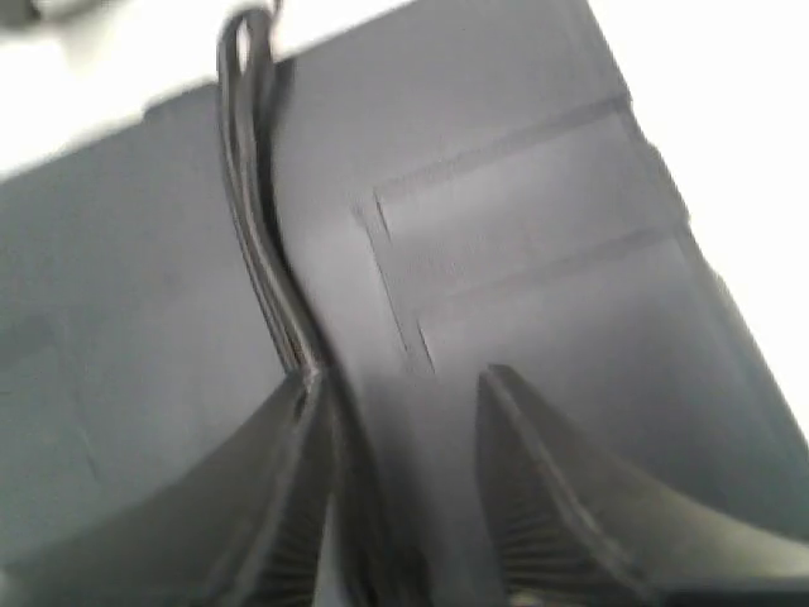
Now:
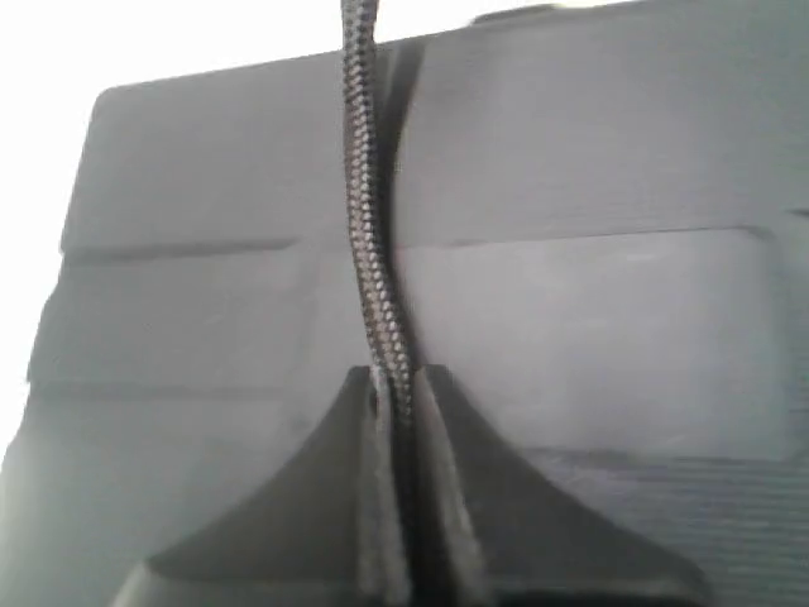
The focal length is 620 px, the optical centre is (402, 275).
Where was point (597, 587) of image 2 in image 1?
on the gripper
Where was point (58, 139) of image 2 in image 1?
out of view
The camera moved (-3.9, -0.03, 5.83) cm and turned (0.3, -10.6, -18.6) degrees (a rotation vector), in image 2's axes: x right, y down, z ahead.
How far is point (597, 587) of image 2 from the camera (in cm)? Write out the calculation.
In image 1: it moves with the camera, so can't triangulate
Estimated depth ≈ 5.0 cm
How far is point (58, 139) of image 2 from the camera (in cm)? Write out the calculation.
In image 1: out of view, so can't triangulate
Estimated depth ≈ 28.5 cm
